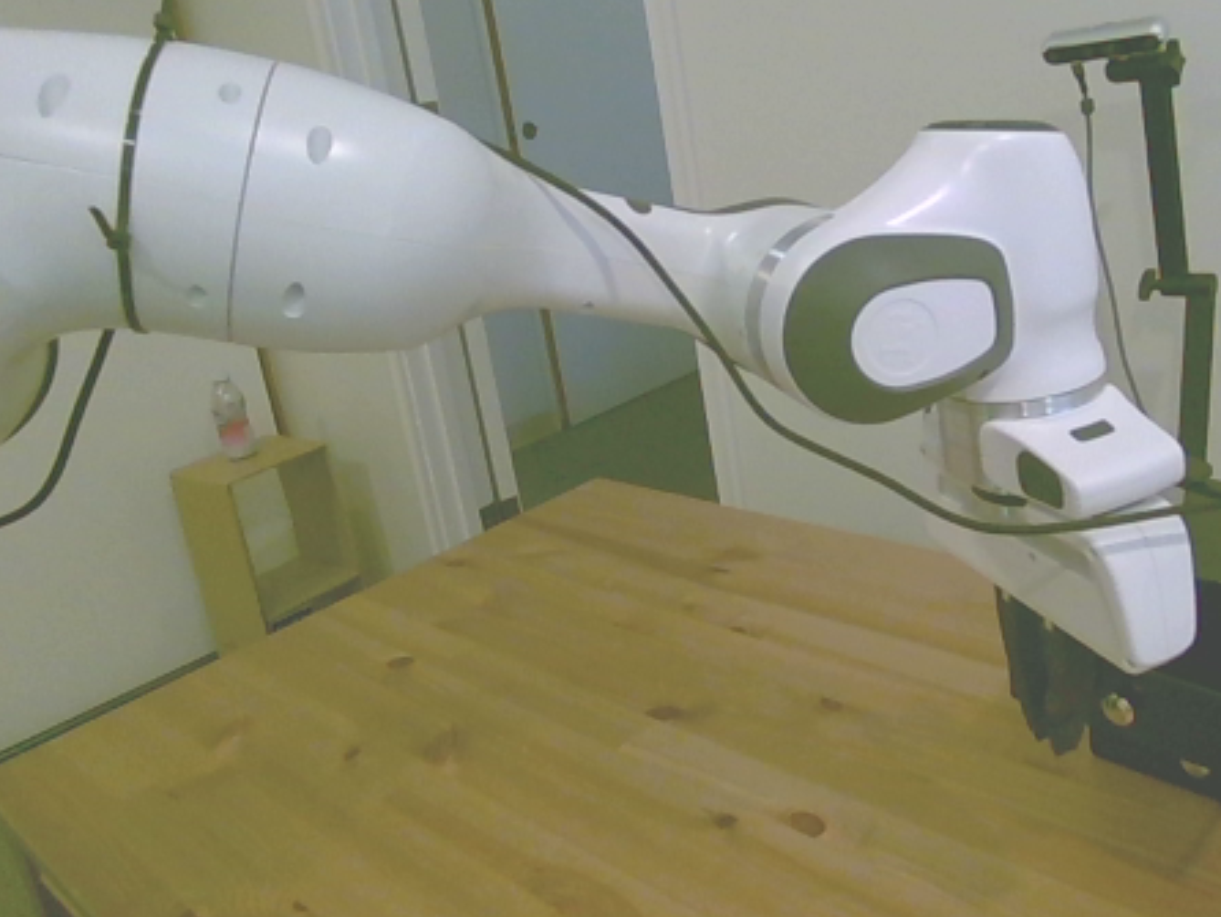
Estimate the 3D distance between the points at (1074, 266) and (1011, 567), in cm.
17.2
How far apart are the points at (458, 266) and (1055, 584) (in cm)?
32.7
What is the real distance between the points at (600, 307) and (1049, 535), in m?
0.252
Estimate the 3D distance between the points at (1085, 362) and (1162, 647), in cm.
13.5
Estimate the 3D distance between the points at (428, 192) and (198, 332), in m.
0.099
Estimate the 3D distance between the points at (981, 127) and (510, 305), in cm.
23.3
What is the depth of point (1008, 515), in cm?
57.3
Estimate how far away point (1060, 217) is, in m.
0.497
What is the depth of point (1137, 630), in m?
0.485
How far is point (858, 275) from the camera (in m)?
0.460
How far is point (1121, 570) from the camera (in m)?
0.481
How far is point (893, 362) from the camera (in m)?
0.468
